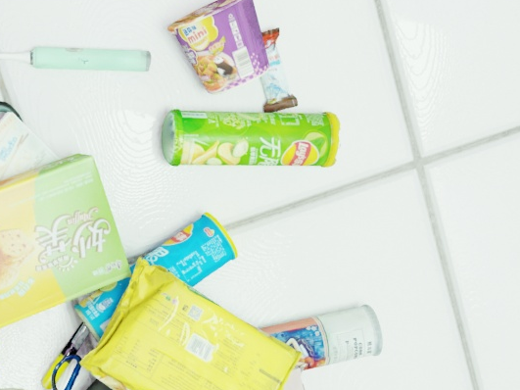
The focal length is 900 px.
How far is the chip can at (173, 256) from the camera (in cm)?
113.8
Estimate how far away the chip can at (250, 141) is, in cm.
113.7
